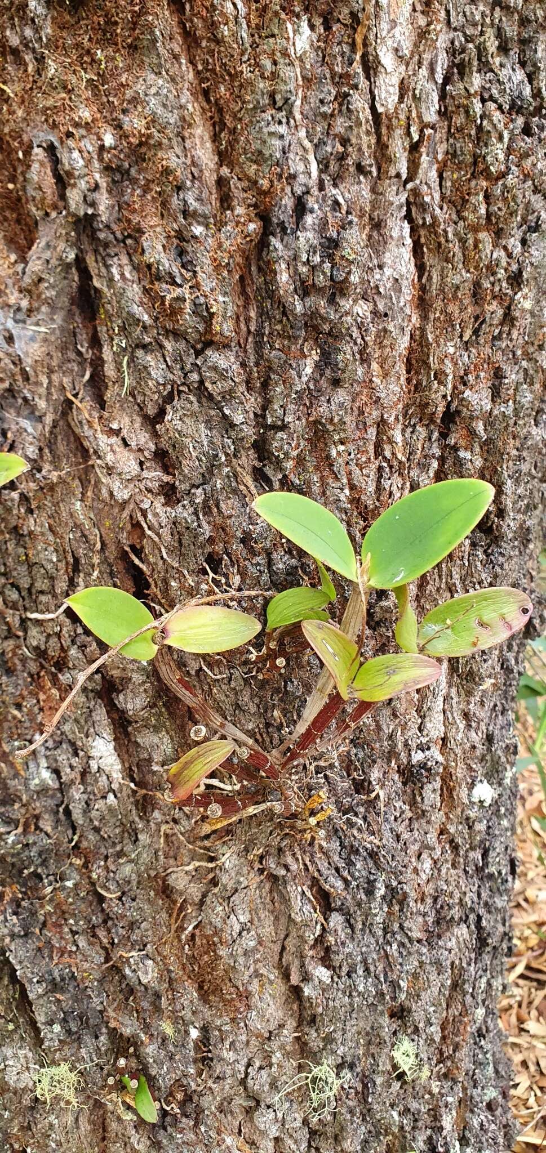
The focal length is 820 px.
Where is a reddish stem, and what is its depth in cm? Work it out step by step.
Pixel: (315, 728)
Opposite edges: (283, 768), (340, 697)
Size in pixels = sqrt((340 - 283)^2 + (768 - 697)^2) = 91 px
Physical size: about 4.6 cm
Depth = focal length * physical size / size in pixels = 820 * 4.6 / 91 = 41.5 cm
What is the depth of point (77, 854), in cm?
44.7
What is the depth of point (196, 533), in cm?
42.4
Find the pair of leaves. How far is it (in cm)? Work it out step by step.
Pixel: (389, 533)
Opposite edges: (269, 523), (479, 519)
Size in pixels = sqrt((479 - 269)^2 + (523 - 519)^2) = 210 px
Physical size: about 9.4 cm
Depth = focal length * physical size / size in pixels = 820 * 9.4 / 210 = 36.7 cm
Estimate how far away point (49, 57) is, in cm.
36.8
